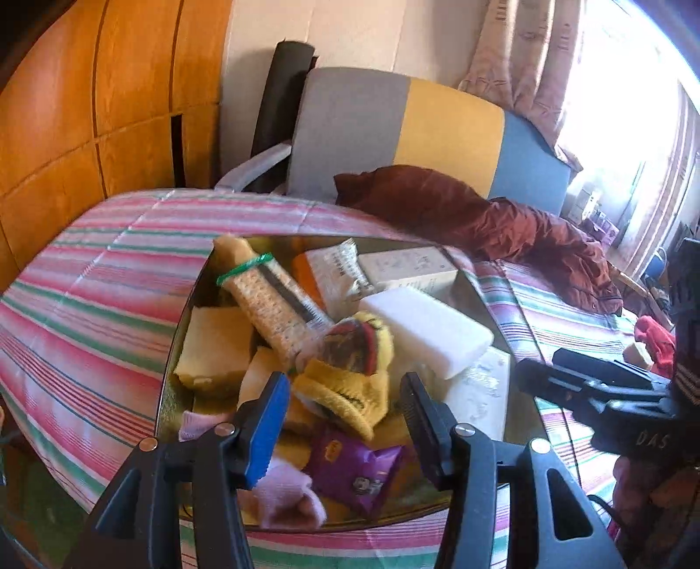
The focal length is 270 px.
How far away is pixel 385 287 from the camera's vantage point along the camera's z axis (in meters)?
0.247

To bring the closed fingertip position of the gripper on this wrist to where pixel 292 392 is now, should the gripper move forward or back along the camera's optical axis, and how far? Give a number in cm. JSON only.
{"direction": "forward", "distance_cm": 3.6}

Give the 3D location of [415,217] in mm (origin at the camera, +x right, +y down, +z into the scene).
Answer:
(116, -144, 413)

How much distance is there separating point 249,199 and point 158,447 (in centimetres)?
48.4

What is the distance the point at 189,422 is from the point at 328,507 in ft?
0.355

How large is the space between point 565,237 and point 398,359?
1.695 ft

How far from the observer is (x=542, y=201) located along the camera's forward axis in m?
0.803

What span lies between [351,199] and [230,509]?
656mm

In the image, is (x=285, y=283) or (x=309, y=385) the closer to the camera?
(x=309, y=385)

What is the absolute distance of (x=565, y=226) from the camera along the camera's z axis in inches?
16.19

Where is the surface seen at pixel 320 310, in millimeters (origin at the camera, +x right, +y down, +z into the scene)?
(-19, 4, 211)

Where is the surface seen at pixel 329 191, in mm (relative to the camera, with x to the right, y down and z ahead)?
(-55, -421, 933)

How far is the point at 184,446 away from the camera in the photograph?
0.219ft

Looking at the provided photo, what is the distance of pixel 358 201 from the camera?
0.492 metres

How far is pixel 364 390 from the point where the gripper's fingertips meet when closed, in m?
0.028

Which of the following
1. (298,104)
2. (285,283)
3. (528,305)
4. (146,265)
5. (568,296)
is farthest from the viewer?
(298,104)

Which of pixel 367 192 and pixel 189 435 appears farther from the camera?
pixel 367 192

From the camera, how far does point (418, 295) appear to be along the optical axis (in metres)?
0.219

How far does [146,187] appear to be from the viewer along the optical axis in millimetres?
719

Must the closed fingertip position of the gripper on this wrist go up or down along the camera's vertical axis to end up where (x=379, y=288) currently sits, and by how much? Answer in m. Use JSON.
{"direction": "up", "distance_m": 0.051}

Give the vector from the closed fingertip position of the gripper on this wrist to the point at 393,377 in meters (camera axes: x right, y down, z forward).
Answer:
(0.033, 0.013, 0.044)

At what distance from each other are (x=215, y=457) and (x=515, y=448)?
92mm

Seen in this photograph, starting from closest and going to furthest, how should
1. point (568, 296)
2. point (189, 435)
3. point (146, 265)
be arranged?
point (189, 435)
point (146, 265)
point (568, 296)

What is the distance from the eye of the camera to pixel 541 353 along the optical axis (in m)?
0.280

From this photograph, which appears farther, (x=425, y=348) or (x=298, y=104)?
(x=298, y=104)

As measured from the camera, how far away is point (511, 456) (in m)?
0.062

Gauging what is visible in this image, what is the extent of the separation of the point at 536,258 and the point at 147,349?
661mm
